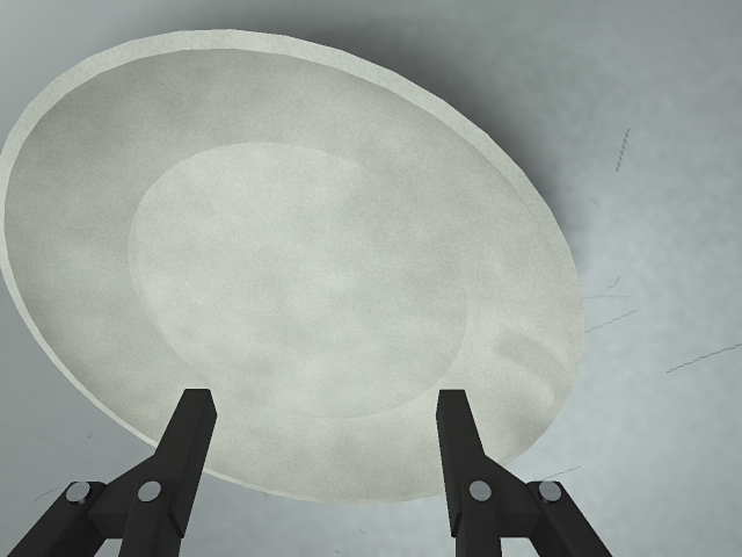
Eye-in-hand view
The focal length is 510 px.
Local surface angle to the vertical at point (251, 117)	66 deg
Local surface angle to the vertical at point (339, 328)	90 deg
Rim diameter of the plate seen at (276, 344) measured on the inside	18 centimetres
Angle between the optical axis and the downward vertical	38 deg
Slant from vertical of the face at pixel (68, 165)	58 deg
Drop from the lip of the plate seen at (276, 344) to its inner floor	2 centimetres
